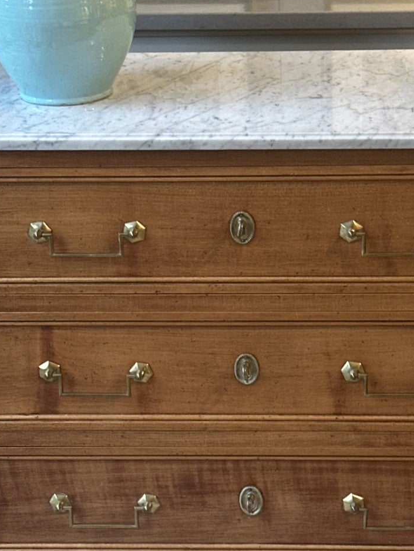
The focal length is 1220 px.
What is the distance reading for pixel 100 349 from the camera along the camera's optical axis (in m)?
1.76

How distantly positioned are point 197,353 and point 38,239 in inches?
11.0

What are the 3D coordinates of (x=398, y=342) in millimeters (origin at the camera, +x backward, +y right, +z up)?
(-1724, 271, -94)

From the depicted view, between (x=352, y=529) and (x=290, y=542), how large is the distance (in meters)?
0.10

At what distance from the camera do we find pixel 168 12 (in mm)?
2196

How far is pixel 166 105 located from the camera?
176 cm

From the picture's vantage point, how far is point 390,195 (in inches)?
64.9

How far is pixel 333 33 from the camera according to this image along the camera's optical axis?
7.25 feet

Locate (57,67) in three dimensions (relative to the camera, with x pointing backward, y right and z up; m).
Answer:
(-1.73, -0.21, 0.30)

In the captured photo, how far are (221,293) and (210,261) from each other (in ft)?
0.17

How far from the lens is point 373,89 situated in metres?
1.81

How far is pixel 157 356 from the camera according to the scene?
5.78ft

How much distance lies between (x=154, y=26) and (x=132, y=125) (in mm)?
582

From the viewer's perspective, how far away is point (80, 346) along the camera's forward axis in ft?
5.79

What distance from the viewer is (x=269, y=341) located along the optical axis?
174 centimetres

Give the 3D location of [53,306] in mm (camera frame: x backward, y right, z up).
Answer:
(-1741, -218, -44)

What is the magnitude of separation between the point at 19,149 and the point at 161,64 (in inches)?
16.5

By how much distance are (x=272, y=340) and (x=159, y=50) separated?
2.43 feet
